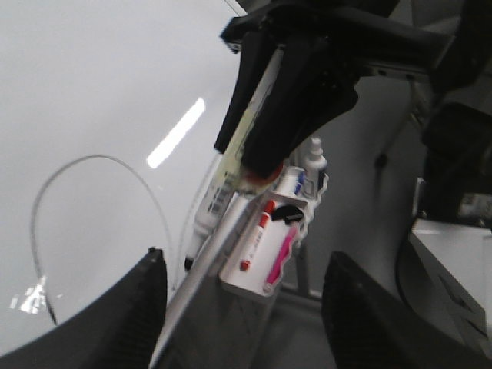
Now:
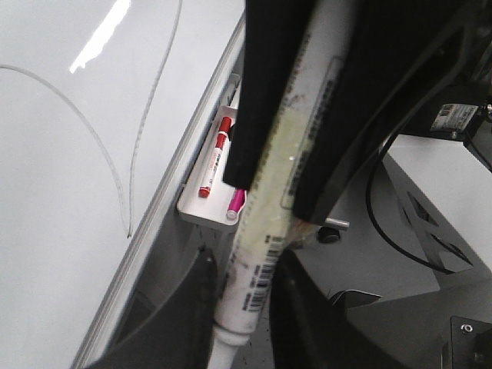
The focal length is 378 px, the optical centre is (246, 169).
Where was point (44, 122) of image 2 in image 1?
[123, 194]
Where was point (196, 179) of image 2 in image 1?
[239, 253]
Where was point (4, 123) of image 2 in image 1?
[97, 193]
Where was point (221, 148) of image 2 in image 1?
[263, 227]
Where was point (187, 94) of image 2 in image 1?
hidden
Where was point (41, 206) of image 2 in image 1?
[113, 256]
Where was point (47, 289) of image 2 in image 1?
hidden
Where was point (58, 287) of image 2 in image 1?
hidden
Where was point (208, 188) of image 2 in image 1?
[249, 262]
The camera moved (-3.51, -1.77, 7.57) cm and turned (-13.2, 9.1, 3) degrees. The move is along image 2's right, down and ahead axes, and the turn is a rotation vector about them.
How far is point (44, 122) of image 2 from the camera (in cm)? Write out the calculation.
Same point in image 1: (123, 194)
Lens distortion: small
Corrected for the turn = (123, 194) rotated by (13.2, -9.1, -3) degrees = (50, 114)
Parallax in y = 114 - 122 = -8 px, too small to triangulate
Estimated depth ~ 29.1 cm
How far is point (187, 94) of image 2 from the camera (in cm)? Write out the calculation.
Same point in image 1: hidden, so can't triangulate
Estimated depth ~ 39.6 cm
